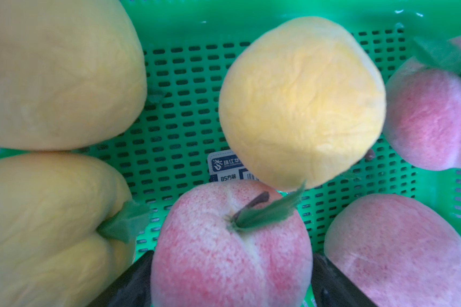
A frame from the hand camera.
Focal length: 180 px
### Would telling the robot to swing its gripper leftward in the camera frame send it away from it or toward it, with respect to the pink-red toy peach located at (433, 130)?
away from it

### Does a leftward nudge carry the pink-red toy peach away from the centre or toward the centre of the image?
toward the centre

